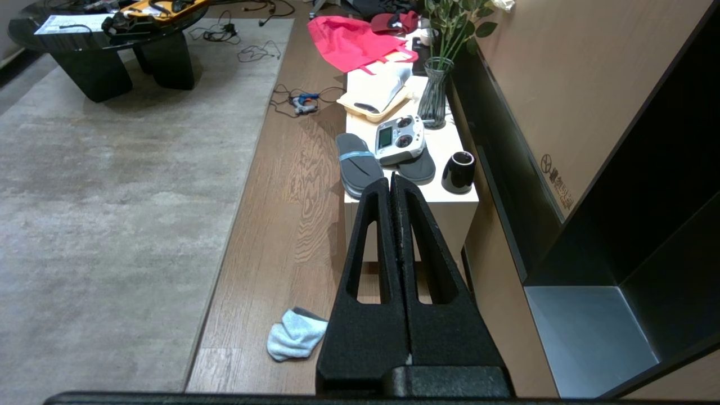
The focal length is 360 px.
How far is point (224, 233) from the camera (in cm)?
142.7
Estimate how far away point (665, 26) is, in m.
0.526
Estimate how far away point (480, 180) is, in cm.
117.3
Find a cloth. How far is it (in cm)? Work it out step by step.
Position in the image: (295, 333)
Edge pixels: (282, 361), (308, 311)
Span in the image = √((308 - 282)² + (361 - 311)²) = 56 px
Real span ≈ 17.0 cm
Distance = focal length · real span / span in the image = 360 · 17.0 / 56 = 109.3 cm
